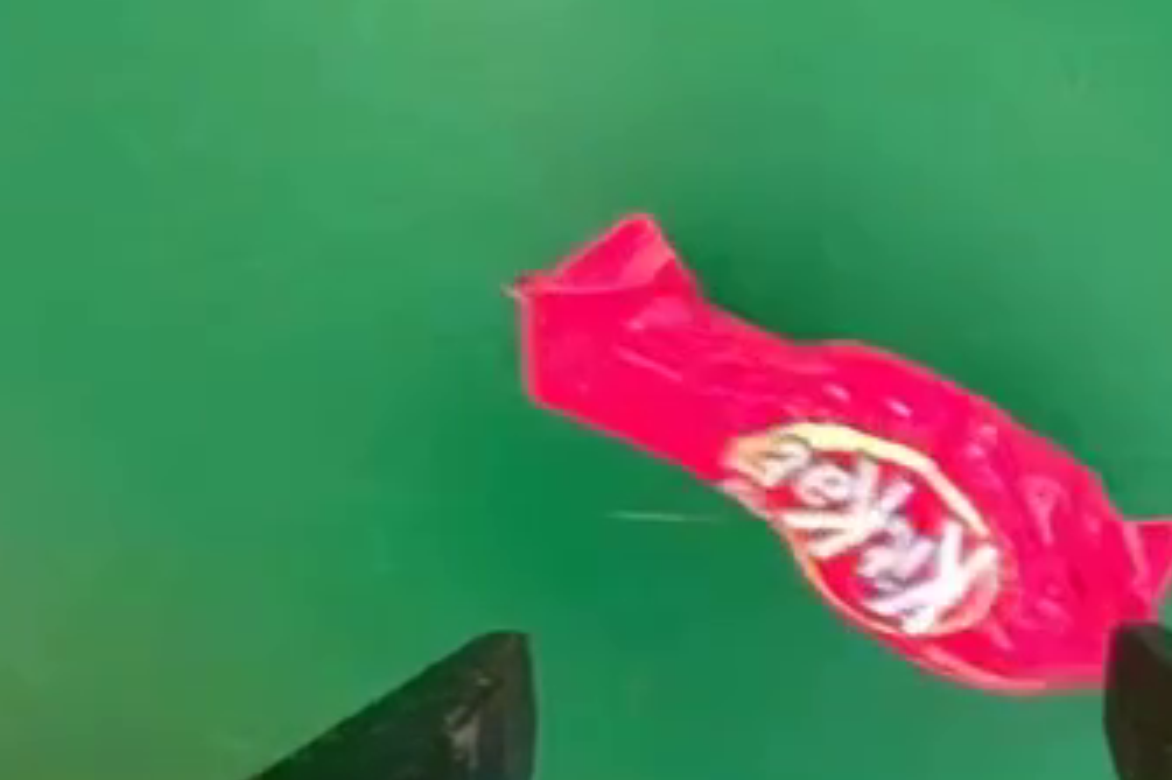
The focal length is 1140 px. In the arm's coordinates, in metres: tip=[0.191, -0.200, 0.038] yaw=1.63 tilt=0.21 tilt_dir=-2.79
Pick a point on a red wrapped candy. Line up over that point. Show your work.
Red wrapped candy: at (834, 508)
Where the gripper would land: (807, 583)
Error right in the picture: about 0.002 m
Error up in the picture: about 0.015 m
Picture right, in the arm's axes = (cos(yaw), sin(yaw)) = (cos(1.63), sin(1.63)) = (-0.059, 0.998)
Picture up, in the arm's axes = (-sin(yaw), cos(yaw)) = (-0.998, -0.059)
Move = error right * picture right + error up * picture up = 0.002 * (-0.059, 0.998) + 0.015 * (-0.998, -0.059) = (-0.015, 0.001) m
Goal = tip + move = (0.191, -0.200) + (-0.015, 0.001) = (0.176, -0.199) m
Distance to move = sqrt((-0.015)^2 + 0.001^2) = 0.015 m
Lined up before moving (within 0.02 m)? 0.015 < 0.02, so yes
